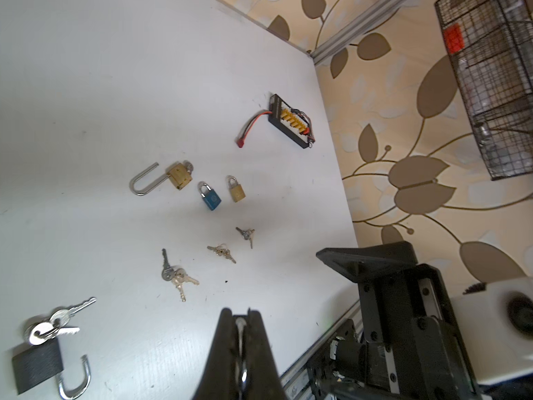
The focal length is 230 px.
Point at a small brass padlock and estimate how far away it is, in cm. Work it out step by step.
Pixel: (236, 191)
Endpoints: (229, 175), (240, 200)
Span in pixels = sqrt((240 - 229)^2 + (200 - 175)^2) = 27 px
True span: about 4.7 cm
Distance from the camera = focal length * true span / span in pixels = 230 * 4.7 / 27 = 40.0 cm
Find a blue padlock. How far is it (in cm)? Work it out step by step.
Pixel: (209, 198)
Endpoints: (199, 182), (216, 207)
Span in pixels = sqrt((216 - 199)^2 + (207 - 182)^2) = 30 px
True span: about 4.6 cm
Distance from the camera = focal length * true span / span in pixels = 230 * 4.6 / 30 = 35.3 cm
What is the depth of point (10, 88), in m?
0.242
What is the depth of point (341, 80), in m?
0.768
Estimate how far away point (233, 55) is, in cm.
49.5
